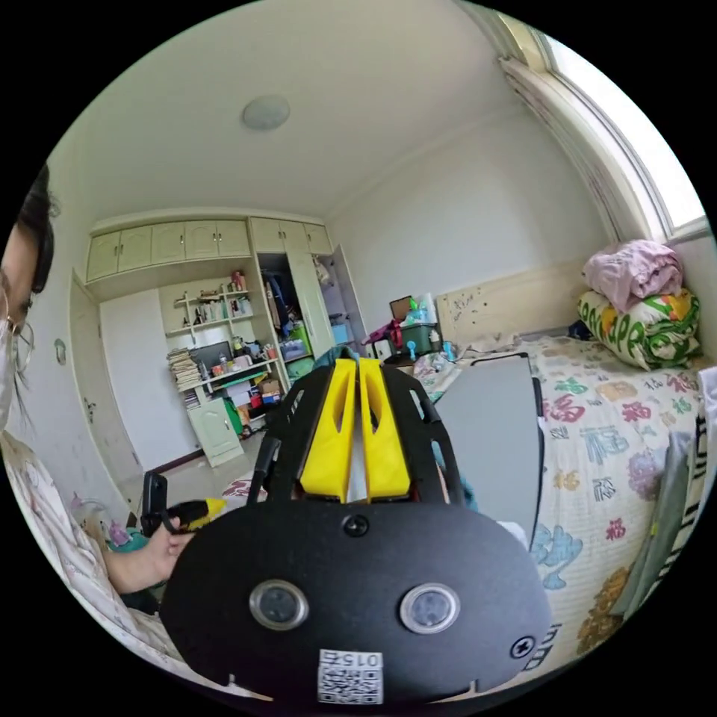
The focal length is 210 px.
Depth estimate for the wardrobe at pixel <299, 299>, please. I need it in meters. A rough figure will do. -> Roughly 4.23 m
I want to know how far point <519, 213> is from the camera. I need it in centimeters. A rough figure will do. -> Roughly 217 cm
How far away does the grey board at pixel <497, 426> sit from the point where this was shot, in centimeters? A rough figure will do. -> Roughly 86 cm
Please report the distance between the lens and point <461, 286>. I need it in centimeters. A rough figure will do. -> Roughly 316 cm
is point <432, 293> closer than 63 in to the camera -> No
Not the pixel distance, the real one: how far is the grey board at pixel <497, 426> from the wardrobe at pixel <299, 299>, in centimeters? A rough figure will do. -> Roughly 420 cm
